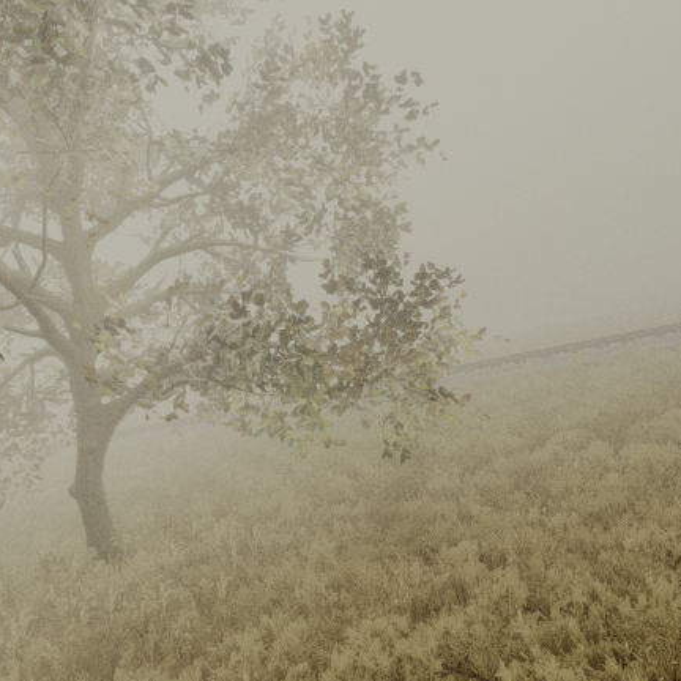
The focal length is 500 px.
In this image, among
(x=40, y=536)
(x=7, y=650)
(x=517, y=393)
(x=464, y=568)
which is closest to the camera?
(x=464, y=568)

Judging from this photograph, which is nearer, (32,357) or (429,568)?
(429,568)

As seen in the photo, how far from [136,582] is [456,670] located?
4.71 meters

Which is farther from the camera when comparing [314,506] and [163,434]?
[163,434]

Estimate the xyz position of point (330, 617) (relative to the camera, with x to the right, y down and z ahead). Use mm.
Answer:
(-99, 3199, 6060)

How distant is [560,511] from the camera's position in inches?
274

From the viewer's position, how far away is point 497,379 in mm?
19579

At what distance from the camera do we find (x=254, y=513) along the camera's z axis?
30.6 feet

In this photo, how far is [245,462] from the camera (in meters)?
13.4

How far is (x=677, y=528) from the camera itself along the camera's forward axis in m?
5.60

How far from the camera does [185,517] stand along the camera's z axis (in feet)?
30.3

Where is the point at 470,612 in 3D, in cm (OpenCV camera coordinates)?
(131, 269, 510)

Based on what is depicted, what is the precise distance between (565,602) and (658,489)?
3388mm

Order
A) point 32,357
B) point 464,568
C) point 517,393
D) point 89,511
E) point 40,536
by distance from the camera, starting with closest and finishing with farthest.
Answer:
1. point 464,568
2. point 89,511
3. point 32,357
4. point 40,536
5. point 517,393

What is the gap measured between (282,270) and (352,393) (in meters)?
4.71

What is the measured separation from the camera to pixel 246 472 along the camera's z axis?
1292cm

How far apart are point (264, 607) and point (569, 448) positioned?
6.14 metres

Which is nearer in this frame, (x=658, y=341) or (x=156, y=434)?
(x=658, y=341)

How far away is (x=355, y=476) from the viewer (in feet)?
37.3

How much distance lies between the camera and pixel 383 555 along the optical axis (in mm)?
7012

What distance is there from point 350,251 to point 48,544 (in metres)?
8.61

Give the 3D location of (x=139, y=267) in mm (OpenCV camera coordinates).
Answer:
(-3708, -1383, 9508)
